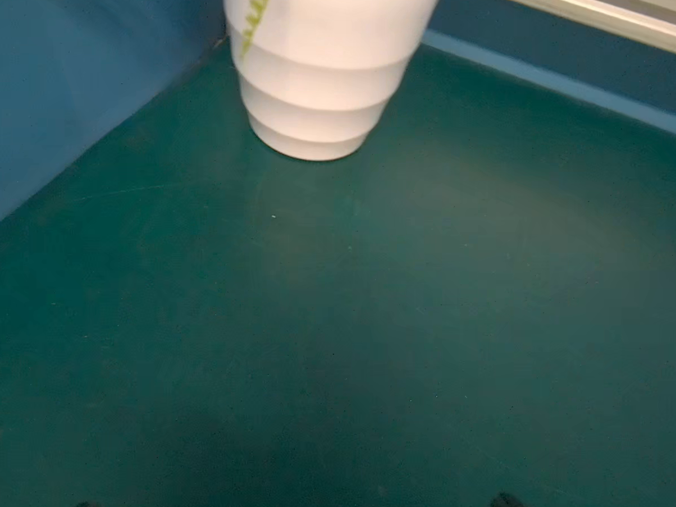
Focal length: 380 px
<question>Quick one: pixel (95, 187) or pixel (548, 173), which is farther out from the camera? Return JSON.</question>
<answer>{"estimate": "pixel (548, 173)"}</answer>
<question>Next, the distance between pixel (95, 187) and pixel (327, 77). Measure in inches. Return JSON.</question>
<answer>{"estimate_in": 6.0}</answer>
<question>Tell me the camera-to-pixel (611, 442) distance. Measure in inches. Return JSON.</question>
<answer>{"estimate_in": 7.7}</answer>
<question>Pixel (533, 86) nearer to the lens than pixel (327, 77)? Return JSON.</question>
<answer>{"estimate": false}</answer>
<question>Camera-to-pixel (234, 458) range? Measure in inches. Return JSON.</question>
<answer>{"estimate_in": 5.9}</answer>
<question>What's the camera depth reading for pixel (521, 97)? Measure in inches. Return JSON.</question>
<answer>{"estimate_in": 15.2}</answer>
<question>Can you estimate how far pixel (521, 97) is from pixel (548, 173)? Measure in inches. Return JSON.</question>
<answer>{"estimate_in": 3.9}</answer>
